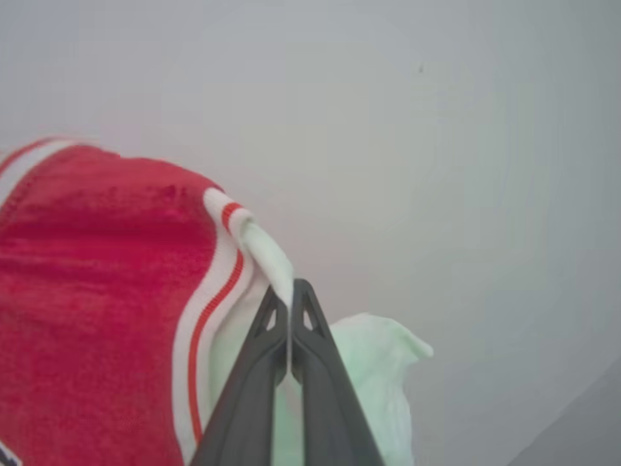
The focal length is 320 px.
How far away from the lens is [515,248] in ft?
0.799

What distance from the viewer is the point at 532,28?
0.689ft

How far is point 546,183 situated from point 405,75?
4.86 inches

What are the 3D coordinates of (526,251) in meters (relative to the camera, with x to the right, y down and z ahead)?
(0.158, 0.014, 0.245)

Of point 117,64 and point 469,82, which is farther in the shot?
point 469,82

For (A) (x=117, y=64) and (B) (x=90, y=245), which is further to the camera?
(A) (x=117, y=64)

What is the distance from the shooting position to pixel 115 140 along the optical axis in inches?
7.97

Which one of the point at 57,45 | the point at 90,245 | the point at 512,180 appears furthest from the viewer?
the point at 512,180

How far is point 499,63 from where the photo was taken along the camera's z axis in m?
0.215

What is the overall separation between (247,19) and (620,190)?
28.4cm

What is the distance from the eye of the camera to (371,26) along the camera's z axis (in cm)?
20.0

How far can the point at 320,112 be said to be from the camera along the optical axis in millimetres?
211

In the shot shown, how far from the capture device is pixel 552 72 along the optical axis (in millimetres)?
218

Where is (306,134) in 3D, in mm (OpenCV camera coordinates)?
(-3, -65, 214)

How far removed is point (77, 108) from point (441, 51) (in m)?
0.237

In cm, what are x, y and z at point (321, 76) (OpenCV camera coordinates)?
(0.7, -9.9, 20.4)

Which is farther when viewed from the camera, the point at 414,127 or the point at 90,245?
the point at 414,127

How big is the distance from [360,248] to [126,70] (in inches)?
7.69

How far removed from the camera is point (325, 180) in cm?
22.3

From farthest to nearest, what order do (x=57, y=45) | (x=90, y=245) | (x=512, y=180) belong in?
(x=512, y=180) → (x=57, y=45) → (x=90, y=245)

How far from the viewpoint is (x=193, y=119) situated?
0.202 m

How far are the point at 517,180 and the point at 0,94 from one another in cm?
35.2

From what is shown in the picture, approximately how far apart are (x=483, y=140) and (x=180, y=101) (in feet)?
0.665
